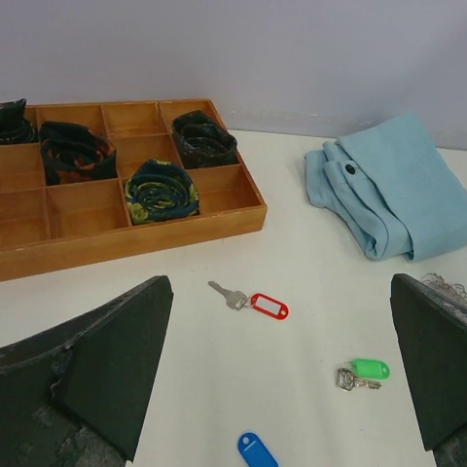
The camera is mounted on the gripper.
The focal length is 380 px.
If the green-tagged key at x=364, y=369 were moved to the other side of the blue tag at x=252, y=448, which way would it travel in the picture, right or left?
1) right
2) left

2

If a pointer landed on the blue tag at x=252, y=448 when it was meant for the green-tagged key at x=364, y=369, which direction would correct it, left or right?
1) left
2) right

2

